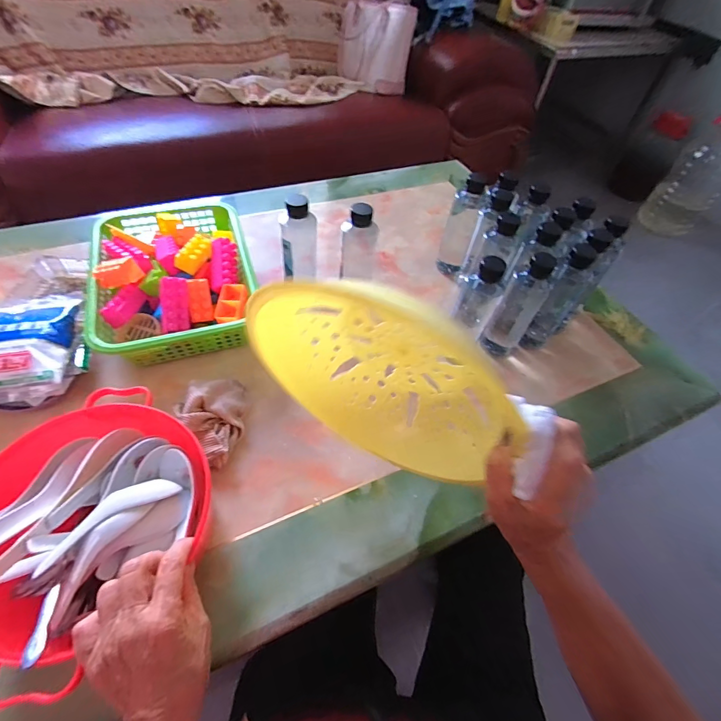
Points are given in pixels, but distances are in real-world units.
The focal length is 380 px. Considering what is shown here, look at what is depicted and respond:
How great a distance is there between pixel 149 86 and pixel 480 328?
4.623ft

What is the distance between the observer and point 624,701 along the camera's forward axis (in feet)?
0.913

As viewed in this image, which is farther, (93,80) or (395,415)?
(93,80)

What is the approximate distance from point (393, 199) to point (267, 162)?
2.021 feet

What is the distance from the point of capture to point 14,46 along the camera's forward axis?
3.667ft

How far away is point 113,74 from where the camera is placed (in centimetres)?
121.9

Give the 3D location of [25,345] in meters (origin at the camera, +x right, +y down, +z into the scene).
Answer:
(-0.422, -0.019, 0.474)

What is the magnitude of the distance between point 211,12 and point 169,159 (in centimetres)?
60.8

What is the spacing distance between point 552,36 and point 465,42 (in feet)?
1.218

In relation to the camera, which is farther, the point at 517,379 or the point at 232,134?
the point at 232,134

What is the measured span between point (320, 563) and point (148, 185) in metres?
1.219

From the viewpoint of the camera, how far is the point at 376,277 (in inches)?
27.14

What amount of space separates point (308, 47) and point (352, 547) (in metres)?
1.645

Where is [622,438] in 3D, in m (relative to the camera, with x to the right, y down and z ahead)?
(0.377, 0.112, 0.542)

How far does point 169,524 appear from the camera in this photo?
377 mm

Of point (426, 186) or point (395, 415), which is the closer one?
point (395, 415)

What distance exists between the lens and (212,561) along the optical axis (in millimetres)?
403

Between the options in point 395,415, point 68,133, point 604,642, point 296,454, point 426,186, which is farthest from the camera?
point 68,133

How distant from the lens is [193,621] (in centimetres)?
30.1

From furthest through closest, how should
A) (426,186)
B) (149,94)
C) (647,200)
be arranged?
1. (647,200)
2. (149,94)
3. (426,186)

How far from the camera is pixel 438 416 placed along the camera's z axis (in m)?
0.386

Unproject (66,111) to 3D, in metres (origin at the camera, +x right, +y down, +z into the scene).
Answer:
(-0.884, -0.749, 1.133)

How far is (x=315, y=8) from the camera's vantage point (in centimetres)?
140.4
